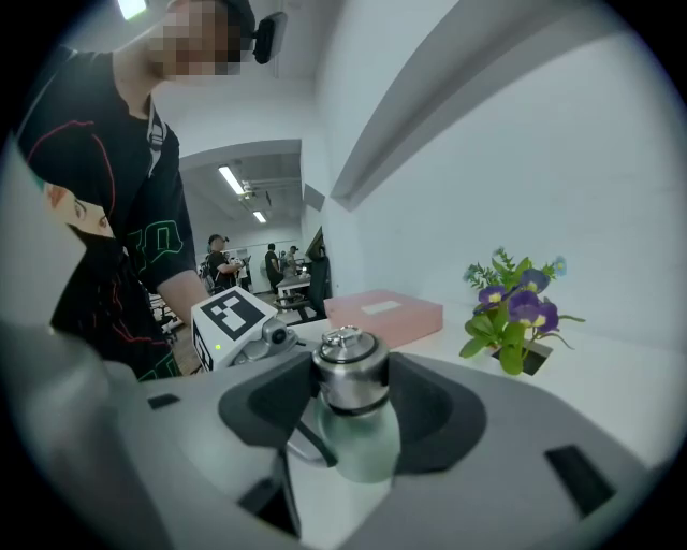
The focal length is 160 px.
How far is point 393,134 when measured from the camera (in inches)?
22.66

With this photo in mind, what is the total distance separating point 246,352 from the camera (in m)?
0.136

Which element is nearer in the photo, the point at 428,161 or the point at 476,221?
the point at 476,221

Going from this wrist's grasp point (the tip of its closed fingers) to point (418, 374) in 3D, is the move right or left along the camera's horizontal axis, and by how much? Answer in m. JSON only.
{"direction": "right", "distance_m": 0.044}

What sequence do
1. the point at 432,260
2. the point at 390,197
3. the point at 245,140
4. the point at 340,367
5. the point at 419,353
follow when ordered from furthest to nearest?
1. the point at 245,140
2. the point at 390,197
3. the point at 432,260
4. the point at 419,353
5. the point at 340,367

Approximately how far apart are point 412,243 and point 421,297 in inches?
9.06

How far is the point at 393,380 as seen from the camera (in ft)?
0.315

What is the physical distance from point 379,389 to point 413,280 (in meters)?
0.639

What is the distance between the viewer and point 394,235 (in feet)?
2.504

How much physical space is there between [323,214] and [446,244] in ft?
3.717

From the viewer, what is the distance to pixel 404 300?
0.419 metres

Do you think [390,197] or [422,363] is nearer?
[422,363]

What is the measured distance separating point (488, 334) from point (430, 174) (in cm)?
55.4

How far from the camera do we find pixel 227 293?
0.518 ft

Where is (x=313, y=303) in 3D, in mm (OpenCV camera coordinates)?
(-339, 302, 1554)

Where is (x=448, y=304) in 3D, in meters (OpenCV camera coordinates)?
(0.333, 0.106, 0.486)

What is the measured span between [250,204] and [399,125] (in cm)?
451.0

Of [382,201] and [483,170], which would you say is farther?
[382,201]

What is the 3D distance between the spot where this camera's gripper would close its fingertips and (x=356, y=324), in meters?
0.212

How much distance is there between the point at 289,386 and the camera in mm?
80

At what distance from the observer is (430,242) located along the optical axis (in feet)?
1.800

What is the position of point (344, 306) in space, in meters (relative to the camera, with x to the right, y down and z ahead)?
(-0.012, 0.095, 0.445)

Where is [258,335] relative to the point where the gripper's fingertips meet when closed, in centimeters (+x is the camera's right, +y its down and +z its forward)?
(-8.9, 1.4, 4.6)

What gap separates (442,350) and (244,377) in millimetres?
319

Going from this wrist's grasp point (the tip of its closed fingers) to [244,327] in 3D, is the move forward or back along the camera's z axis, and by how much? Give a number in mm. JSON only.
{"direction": "forward", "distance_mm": 37}

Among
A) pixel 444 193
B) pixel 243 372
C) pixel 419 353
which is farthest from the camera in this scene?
pixel 444 193

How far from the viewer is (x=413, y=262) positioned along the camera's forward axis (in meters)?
0.660
